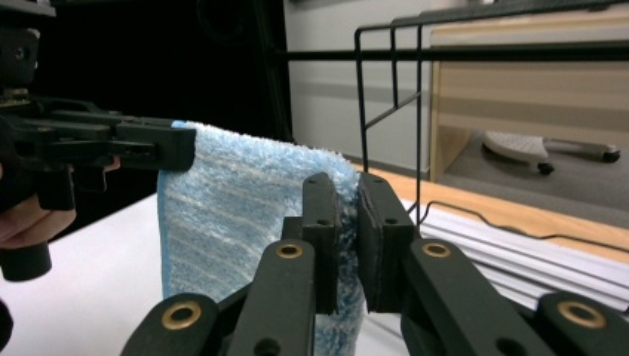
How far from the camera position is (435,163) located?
5.269 ft

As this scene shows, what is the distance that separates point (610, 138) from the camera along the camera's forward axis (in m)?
1.134

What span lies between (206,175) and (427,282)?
0.137m

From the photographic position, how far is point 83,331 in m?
0.351

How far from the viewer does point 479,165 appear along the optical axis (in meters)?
1.765

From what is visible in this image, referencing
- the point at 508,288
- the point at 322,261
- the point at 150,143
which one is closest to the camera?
the point at 322,261

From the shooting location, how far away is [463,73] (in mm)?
1353

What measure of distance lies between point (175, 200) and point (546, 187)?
1.773m

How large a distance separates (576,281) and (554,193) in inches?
55.10

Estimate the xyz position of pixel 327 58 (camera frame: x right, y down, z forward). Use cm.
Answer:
(5.5, -49.7, 134.4)

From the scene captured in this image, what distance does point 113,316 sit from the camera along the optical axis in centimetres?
36.5

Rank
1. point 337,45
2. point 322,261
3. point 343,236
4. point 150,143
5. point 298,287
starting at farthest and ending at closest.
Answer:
point 337,45, point 150,143, point 343,236, point 322,261, point 298,287

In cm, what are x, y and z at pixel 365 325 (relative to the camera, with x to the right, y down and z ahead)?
(5.1, 14.5, 31.5)

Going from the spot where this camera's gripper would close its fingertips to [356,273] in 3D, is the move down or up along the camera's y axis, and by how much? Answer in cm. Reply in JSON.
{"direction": "down", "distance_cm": 2.3}

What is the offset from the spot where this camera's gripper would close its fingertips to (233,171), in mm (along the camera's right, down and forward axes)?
(-49, -10, 51)

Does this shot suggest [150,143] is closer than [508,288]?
Yes

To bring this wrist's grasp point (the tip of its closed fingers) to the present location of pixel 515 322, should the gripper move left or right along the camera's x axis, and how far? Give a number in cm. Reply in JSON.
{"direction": "right", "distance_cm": 2.2}

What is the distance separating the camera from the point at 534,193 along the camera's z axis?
147.5 cm

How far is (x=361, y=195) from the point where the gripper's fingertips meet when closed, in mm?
13

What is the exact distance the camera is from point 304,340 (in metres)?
0.044

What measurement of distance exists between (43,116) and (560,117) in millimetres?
1497

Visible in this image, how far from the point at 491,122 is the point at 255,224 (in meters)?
1.467

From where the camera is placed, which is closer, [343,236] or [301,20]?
[343,236]

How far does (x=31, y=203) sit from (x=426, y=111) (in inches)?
60.55

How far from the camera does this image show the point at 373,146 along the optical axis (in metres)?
1.785

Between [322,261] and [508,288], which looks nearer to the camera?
[322,261]

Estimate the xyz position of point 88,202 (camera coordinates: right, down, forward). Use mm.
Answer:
(-897, 99, 1272)
